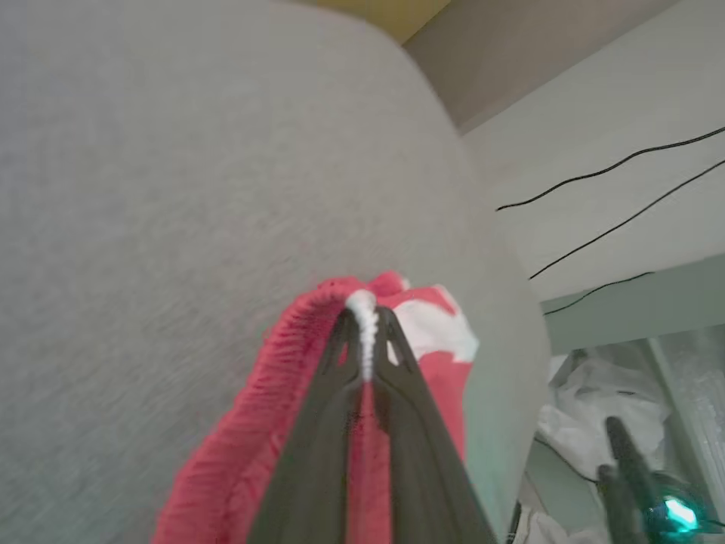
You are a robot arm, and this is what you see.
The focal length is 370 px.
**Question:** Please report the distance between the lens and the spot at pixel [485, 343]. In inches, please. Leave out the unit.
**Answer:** 13.1

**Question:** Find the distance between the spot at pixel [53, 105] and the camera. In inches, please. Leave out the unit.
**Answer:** 5.8

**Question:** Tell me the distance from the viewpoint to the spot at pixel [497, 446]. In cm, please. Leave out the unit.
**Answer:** 30.3

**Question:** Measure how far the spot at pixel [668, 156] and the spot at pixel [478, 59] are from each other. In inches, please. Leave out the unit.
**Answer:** 15.7

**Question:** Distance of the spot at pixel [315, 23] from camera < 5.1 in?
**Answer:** nope

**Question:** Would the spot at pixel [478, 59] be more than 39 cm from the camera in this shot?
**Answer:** yep

